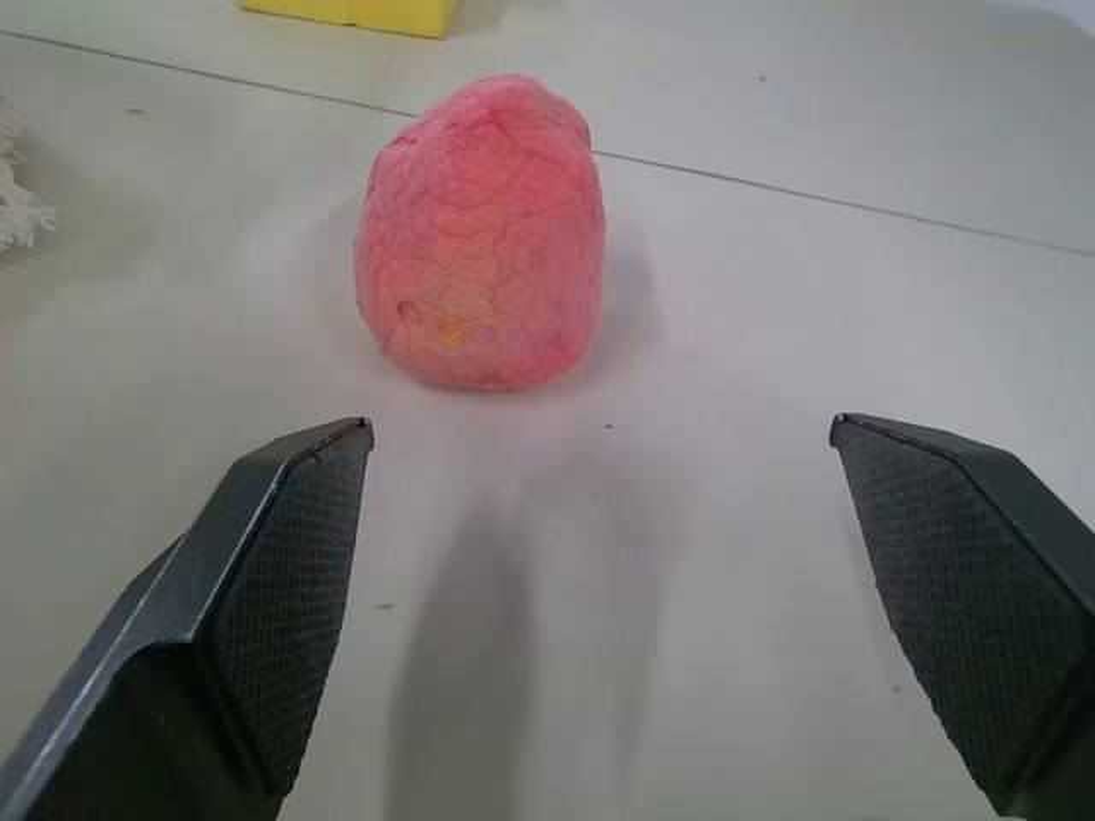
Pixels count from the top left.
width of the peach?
5.4 cm

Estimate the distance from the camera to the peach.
13.8 cm

